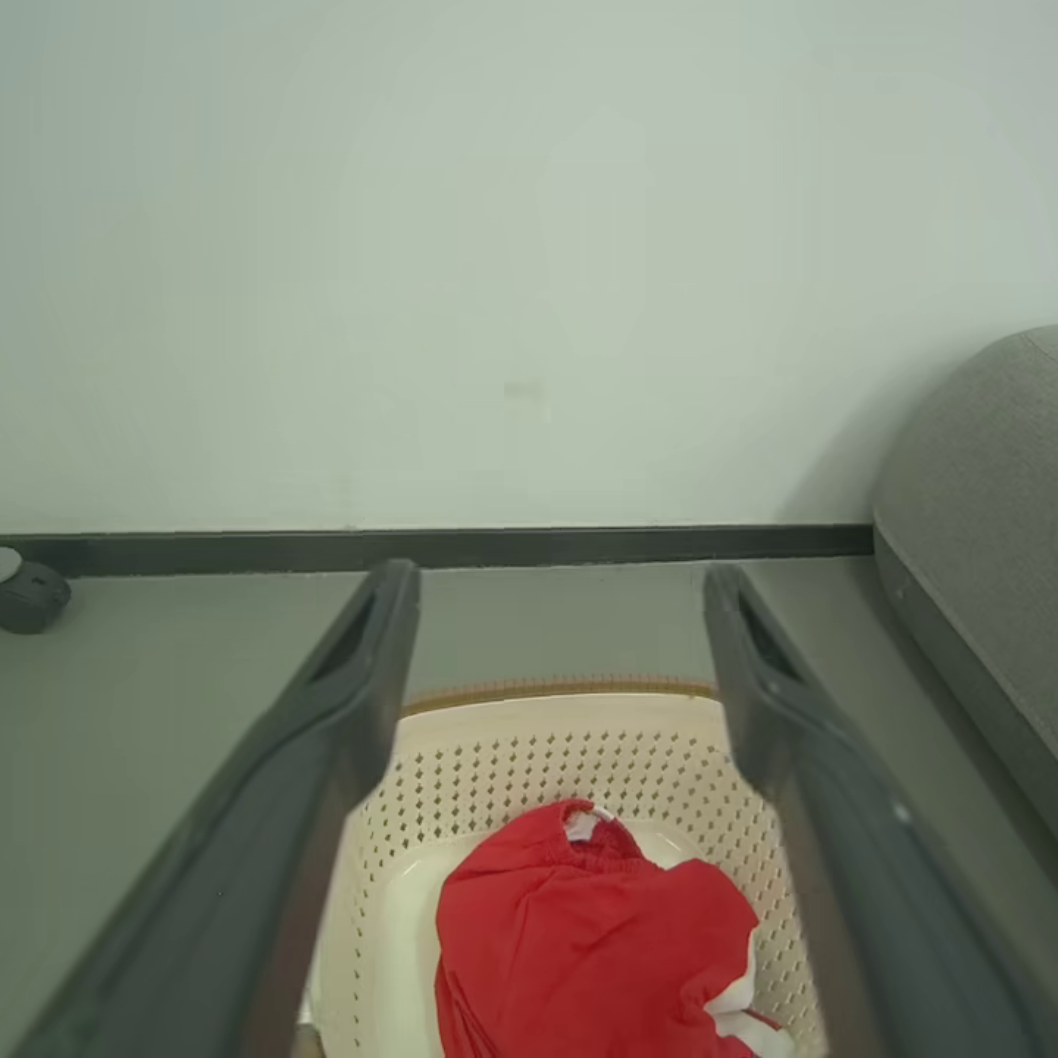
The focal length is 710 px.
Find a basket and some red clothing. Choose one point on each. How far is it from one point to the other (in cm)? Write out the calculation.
Basket: pixel (495, 758), depth: about 48.2 cm
Red clothing: pixel (592, 942), depth: about 44.4 cm
Offset across the image: about 12.4 cm
Depth offset = 48.2 - 44.4 = 3.8 cm
Straight-line distance = sqrt(offset across the image^2 + depth offset^2) = sqrt(12.4^2 + 3.8^2) = 13.0 cm
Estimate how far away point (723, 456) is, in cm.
70.2
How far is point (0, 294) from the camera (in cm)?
48.6
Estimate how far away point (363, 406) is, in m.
0.598
